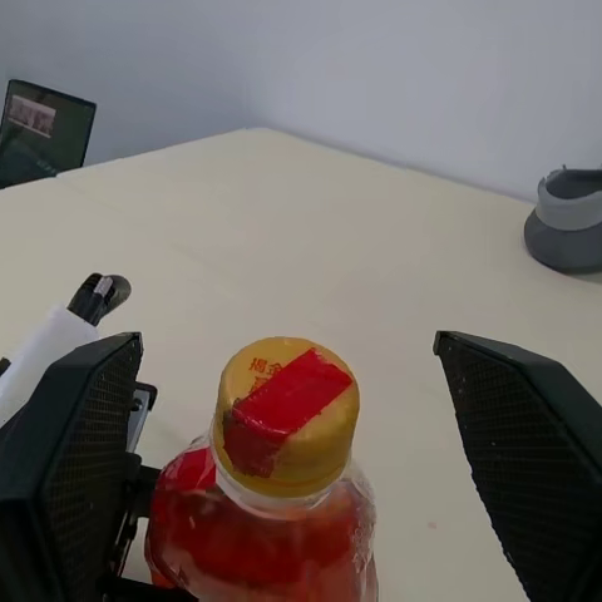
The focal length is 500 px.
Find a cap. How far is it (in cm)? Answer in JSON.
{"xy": [289, 395], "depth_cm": 9.1}
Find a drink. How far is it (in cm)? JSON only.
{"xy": [264, 507], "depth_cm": 9.7}
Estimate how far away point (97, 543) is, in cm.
7.4
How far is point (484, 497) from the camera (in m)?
0.09
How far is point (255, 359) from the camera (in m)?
0.10
